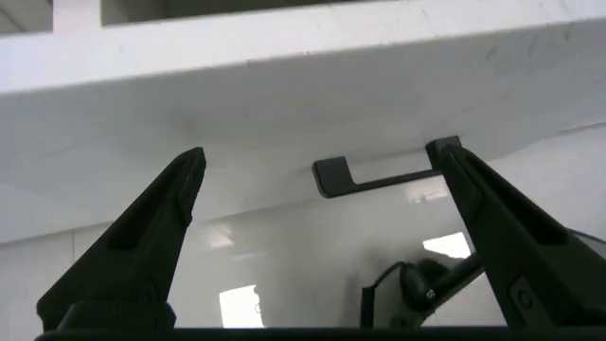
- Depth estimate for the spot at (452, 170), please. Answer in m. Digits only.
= 0.118
